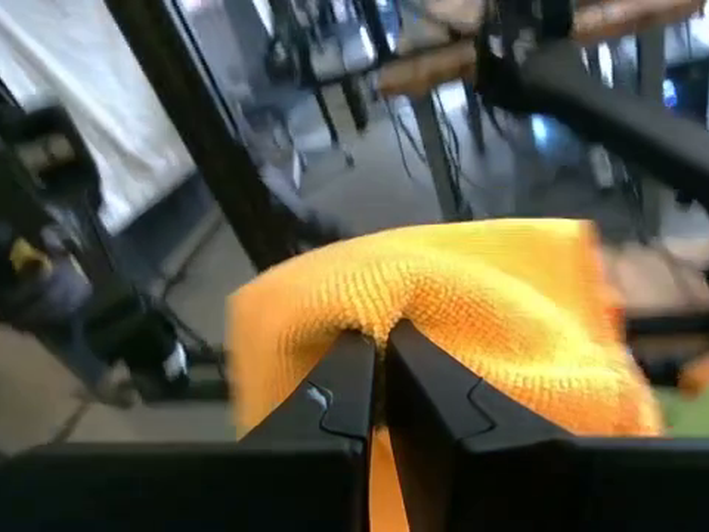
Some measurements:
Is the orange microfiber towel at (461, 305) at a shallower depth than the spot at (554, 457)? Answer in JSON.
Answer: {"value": false}
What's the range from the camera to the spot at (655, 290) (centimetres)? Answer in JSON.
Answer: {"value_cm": 47.9}
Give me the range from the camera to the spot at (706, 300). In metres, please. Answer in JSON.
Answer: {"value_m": 0.439}
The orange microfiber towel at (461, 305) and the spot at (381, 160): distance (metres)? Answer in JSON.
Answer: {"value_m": 2.545}
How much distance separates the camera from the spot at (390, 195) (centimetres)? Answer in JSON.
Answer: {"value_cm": 227.4}
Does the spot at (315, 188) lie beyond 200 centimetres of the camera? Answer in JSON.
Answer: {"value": true}
